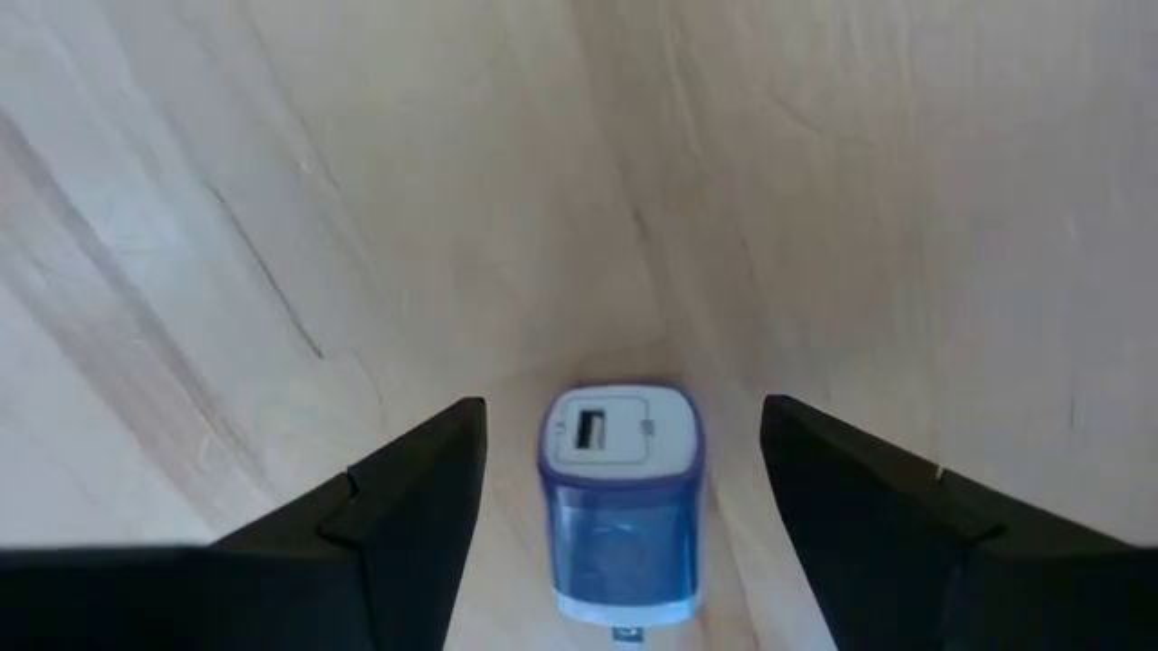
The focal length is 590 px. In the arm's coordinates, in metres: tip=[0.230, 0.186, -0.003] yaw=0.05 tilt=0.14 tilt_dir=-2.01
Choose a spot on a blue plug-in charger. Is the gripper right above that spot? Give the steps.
Blue plug-in charger: pixel (621, 442)
Where the gripper would land: (633, 421)
Error right in the image ≈ -0.003 m
Error up in the image ≈ 0.001 m
Image right, in the arm's axes = (cos(yaw), sin(yaw)) = (cos(0.05), sin(0.05)) = (0.999, 0.050)
Image up, in the arm's axes = (-sin(yaw), cos(yaw)) = (-0.050, 0.999)
Move = error right × image right + error up × image up = -0.003 × (0.999, 0.050) + 0.001 × (-0.050, 0.999) = (-0.003, 0.001) m
Goal = tip + move = (0.230, 0.186) + (-0.003, 0.001) = (0.227, 0.187) m
Distance to move = √((-0.003)² + 0.001²) = 0.003 m
Lined up (within 0.02 m)? 0.003 < 0.02, so yes
